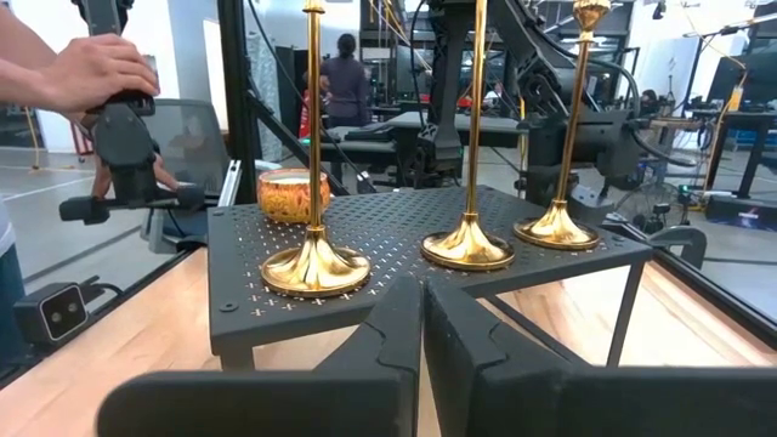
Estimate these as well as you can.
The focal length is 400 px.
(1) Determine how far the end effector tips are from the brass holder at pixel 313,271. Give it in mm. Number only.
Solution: 129
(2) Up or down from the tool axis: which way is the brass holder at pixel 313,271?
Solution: down
